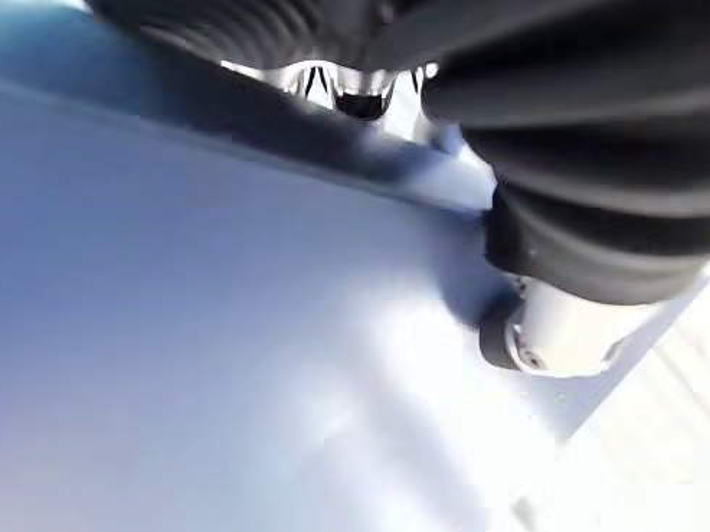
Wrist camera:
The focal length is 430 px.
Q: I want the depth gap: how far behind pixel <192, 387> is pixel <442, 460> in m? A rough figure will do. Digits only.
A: 0.05
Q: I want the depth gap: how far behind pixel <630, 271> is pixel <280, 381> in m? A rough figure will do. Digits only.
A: 0.02
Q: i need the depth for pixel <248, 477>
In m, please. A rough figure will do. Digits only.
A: 0.10
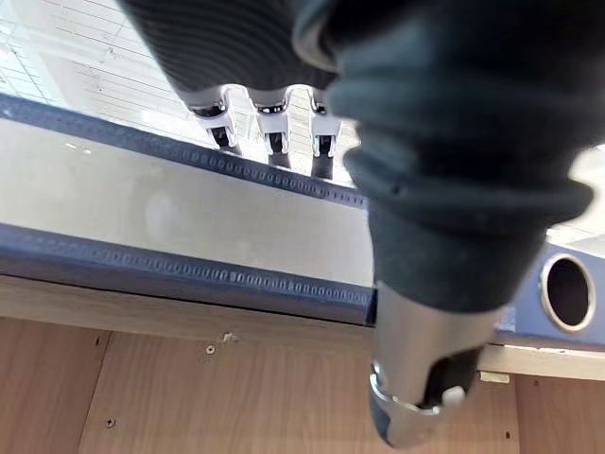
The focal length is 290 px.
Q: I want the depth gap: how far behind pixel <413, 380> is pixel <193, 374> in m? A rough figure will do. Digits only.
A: 0.25
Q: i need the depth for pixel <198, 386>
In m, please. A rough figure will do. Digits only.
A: 0.32
